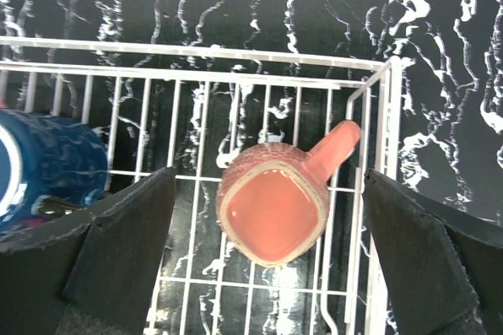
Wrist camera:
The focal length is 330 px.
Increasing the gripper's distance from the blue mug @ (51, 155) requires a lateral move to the right.
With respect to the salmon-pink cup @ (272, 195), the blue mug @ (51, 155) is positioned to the left in the frame.
